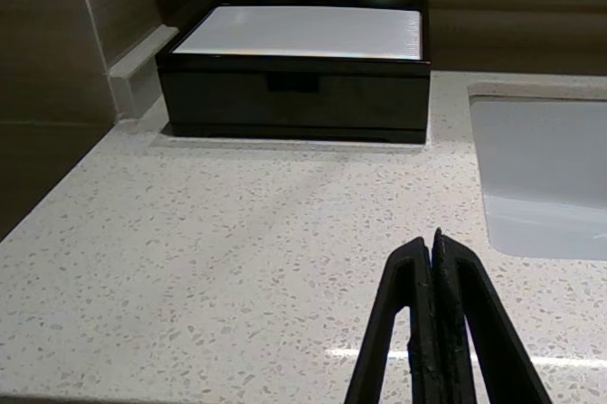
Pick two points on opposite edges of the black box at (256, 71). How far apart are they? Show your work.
Physical size ≈ 21.2 cm
Opposite edges: (159, 76), (429, 64)
Apparent size = sqrt((429 - 159)^2 + (76 - 64)^2) = 270 px
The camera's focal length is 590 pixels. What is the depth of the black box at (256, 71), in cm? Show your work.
Distance from the camera = focal length * physical size / apparent size = 590 * 21.2 / 270 = 46.3 cm
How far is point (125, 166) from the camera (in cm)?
45.4
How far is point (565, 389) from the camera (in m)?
0.286
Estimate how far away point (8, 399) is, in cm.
28.6
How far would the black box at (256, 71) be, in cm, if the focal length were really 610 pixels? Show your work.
Distance from the camera = focal length * physical size / apparent size = 610 * 21.2 / 270 = 47.9 cm
